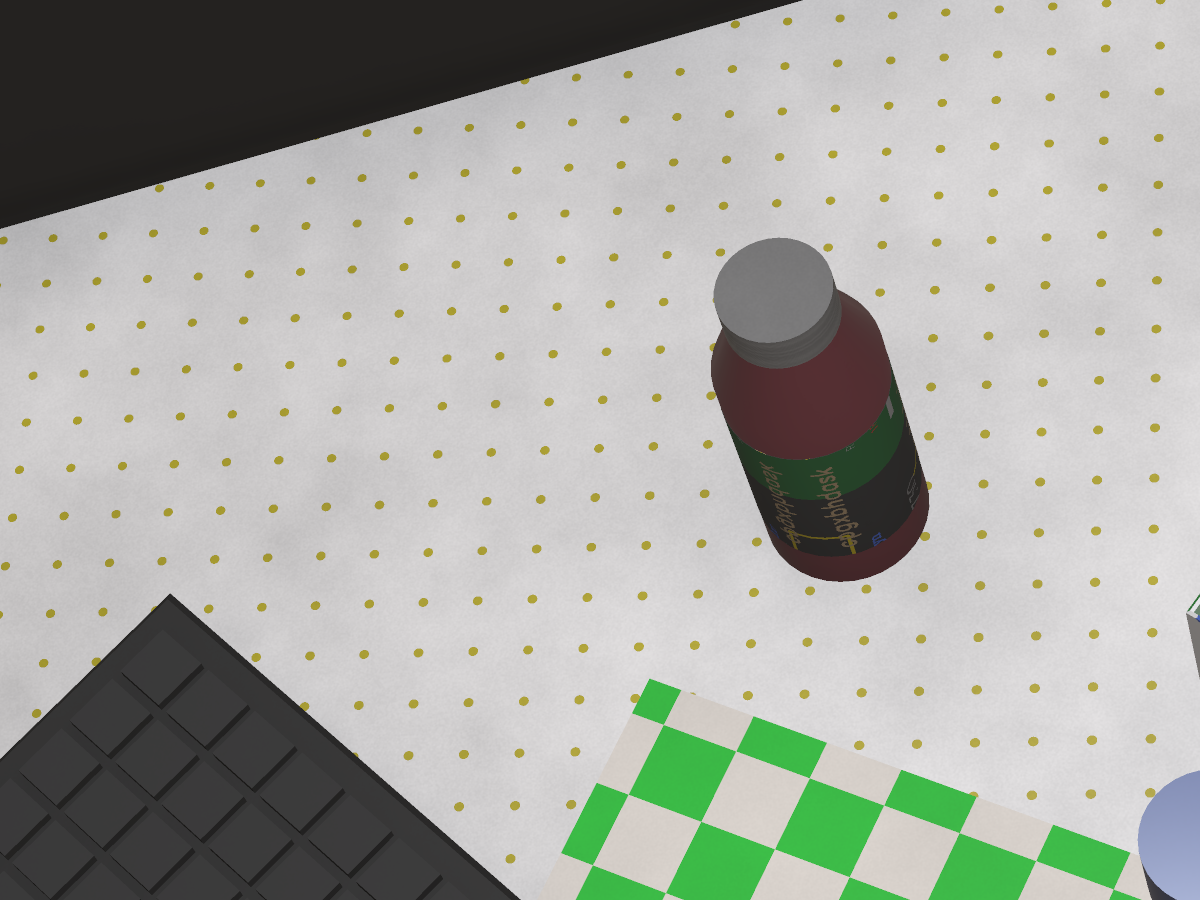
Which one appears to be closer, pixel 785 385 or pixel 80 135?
pixel 785 385

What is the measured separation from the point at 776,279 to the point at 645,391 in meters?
0.135

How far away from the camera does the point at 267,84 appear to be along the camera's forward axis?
49.24 inches

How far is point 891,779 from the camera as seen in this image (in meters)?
1.182

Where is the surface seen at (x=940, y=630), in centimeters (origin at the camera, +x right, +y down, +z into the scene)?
(9.0, 4.8, 120.0)

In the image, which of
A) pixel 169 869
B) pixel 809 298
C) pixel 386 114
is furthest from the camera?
pixel 386 114

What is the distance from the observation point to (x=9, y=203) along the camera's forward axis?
130.2 cm

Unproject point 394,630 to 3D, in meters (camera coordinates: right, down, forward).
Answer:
(-0.056, 0.049, 1.234)

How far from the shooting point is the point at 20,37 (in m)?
1.152

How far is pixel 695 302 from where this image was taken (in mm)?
1264

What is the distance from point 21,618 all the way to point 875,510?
0.245 metres

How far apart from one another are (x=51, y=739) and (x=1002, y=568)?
10.15 inches

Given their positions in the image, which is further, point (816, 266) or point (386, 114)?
point (386, 114)

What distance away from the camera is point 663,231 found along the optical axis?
1.277m

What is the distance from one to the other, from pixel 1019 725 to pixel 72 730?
0.254 meters

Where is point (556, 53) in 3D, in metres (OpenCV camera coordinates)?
(-0.012, -0.113, 1.295)

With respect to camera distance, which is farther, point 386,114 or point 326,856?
point 386,114

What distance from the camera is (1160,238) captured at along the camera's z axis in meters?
1.243

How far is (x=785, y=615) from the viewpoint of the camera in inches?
47.71

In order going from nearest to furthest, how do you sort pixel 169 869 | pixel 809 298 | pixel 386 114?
pixel 809 298 < pixel 169 869 < pixel 386 114

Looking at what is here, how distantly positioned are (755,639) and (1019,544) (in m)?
0.074

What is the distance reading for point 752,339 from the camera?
3.668 ft

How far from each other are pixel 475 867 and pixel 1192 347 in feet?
0.785
